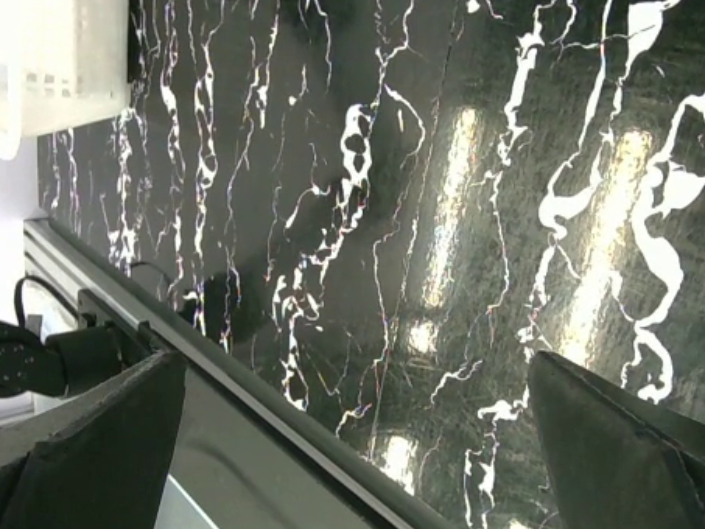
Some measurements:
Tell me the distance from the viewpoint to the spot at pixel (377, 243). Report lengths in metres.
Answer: The spot at pixel (377, 243) sits about 0.339 m away.
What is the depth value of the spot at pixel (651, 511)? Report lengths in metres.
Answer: 0.086 m, roughly.
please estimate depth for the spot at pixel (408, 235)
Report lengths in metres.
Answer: About 0.321 m.
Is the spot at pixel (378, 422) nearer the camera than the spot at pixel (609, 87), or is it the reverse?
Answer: The spot at pixel (609, 87) sits closer.
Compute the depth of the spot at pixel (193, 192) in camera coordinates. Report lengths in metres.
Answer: The depth is 0.477 m.
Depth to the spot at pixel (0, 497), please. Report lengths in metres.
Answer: Roughly 0.074 m.
